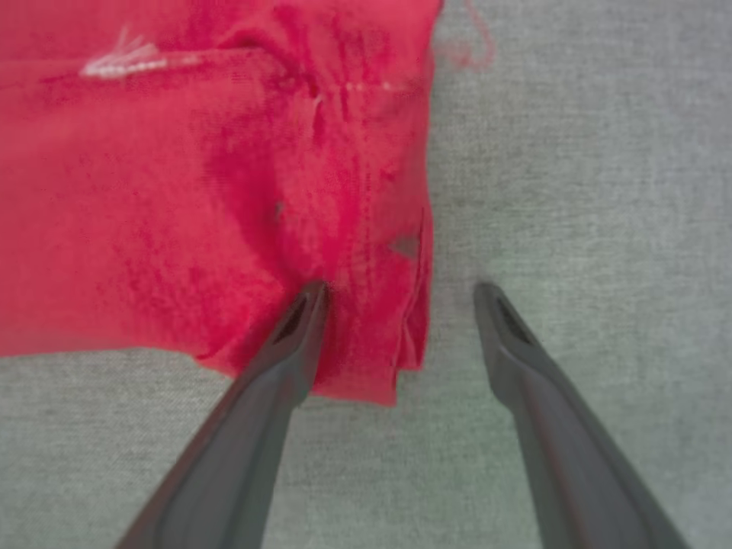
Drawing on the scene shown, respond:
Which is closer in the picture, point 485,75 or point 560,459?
point 560,459

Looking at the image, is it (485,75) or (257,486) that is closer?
(257,486)

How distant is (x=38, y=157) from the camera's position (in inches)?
3.78

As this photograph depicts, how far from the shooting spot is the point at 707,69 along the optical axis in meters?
0.096

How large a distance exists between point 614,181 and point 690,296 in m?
0.041

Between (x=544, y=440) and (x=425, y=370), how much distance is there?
4.2cm

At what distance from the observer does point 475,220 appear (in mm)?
100

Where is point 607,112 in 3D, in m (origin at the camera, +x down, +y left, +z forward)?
(-0.045, -0.067, 0.097)

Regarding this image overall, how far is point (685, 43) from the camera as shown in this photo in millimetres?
96

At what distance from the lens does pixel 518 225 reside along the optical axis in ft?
0.327

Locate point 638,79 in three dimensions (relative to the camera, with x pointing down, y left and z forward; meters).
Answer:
(-0.055, -0.076, 0.097)

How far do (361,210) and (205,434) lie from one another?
0.059 metres

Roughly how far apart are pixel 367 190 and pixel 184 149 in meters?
0.046

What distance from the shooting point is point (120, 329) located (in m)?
0.101

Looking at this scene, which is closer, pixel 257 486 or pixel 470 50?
pixel 257 486

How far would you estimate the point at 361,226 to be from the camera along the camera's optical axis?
95 millimetres

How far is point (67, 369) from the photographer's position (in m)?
0.106

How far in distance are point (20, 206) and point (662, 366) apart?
18.1 centimetres

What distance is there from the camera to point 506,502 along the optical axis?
10.9 cm

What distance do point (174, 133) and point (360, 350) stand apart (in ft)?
0.234

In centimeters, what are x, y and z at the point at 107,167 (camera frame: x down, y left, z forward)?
(-2.7, 6.4, 9.6)
